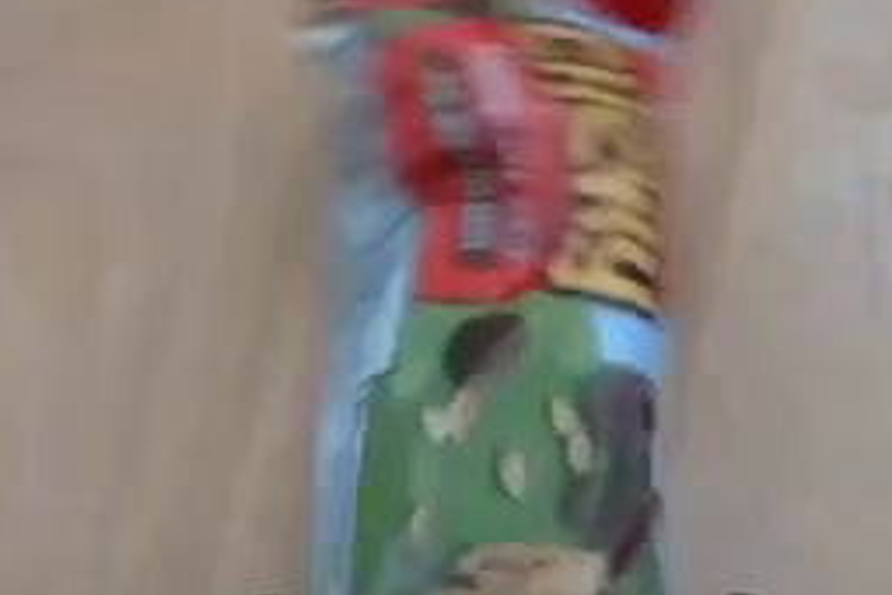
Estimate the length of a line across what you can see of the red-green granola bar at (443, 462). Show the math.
Physical span ≈ 2.9 cm
Edge pixels: (320, 461), (656, 466)
Apparent span = sqrt((656 - 320)^2 + (466 - 461)^2) = 336 px
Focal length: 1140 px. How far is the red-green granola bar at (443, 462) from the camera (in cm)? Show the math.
Distance = focal length * physical span / apparent span = 1140 * 2.9 / 336 = 9.8 cm
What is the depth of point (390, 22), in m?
0.104
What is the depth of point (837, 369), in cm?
10.7
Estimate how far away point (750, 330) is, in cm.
10.8
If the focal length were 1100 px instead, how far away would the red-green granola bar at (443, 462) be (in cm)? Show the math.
Distance = focal length * physical span / apparent span = 1100 * 2.9 / 336 = 9.5 cm
